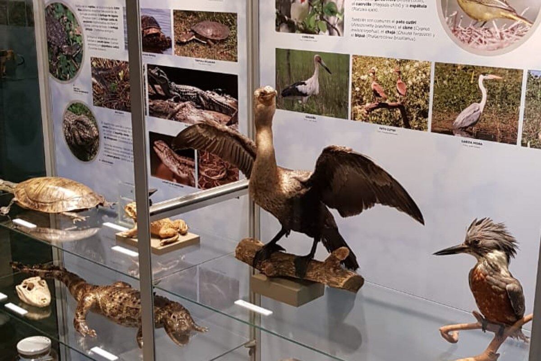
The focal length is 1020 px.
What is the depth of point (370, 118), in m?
2.387
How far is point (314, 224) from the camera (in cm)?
236.5
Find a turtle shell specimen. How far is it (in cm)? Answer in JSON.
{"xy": [56, 195], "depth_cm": 302.6}
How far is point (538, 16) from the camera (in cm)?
210.7
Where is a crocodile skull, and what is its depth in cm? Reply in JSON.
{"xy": [34, 292], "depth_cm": 315.4}
